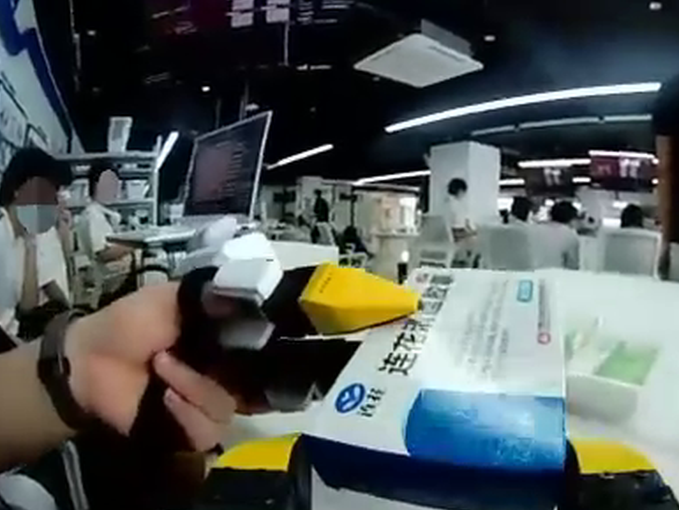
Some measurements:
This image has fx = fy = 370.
How far is the point at 216,479 to the point at 565,277 in centimeters? Leave out the unit. -> 103.8
Tell me the distance between the camera and the point at 466,239. Measure in centimeters. Leave out the unit. -> 313.9
camera distance: the point at 565,277 less than the point at 427,64? -> yes
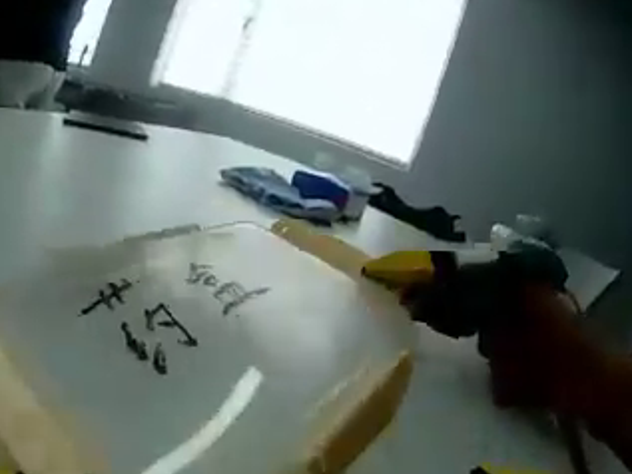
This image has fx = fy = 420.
How far is the point at 445,202 to the point at 286,60 in centimeters? Leave out the unit. -> 125.0
Tell me the distance between the camera and the point at 413,381. Measure in centimeters. Leave out the unit. -> 28.5
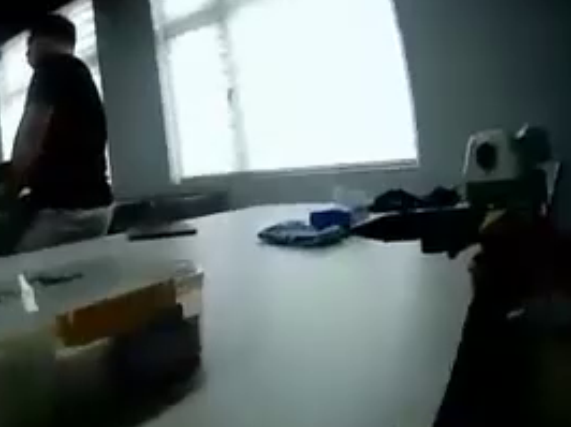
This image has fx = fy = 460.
How far is the yellow-edged lid at 63,340 to the point at 26,174 in centimeters? Leave out the unit. -> 134.1
Tell me the distance between the camera and the yellow-edged lid at 63,340. Measure in centimeters. Leave out the unit. -> 27.8
